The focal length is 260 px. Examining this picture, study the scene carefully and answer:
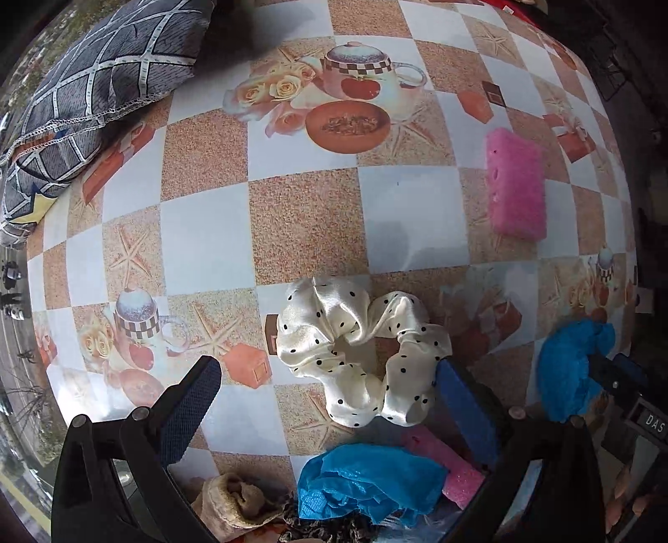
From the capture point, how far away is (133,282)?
144 mm

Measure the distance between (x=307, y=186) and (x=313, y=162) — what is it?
0.052ft

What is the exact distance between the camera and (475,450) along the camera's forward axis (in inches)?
2.43

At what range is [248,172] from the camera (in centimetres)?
13.9

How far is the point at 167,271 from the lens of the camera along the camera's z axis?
144 mm

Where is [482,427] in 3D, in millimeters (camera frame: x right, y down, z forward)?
(50, 46, 62)

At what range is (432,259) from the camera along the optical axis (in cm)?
14.2

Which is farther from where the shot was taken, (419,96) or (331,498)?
(419,96)

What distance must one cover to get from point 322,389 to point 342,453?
0.143 feet

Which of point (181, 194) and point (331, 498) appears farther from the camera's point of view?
point (181, 194)

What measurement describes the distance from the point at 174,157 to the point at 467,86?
0.726 feet

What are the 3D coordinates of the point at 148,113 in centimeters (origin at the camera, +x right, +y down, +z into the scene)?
(-14.5, -13.9, 13.3)

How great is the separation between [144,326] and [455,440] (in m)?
0.246

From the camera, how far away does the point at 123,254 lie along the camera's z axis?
143mm

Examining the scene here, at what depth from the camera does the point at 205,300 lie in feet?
0.476

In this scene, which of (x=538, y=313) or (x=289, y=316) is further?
(x=538, y=313)

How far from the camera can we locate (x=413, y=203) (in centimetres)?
13.9

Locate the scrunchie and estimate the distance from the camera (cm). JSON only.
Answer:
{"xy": [358, 351], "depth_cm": 14.7}
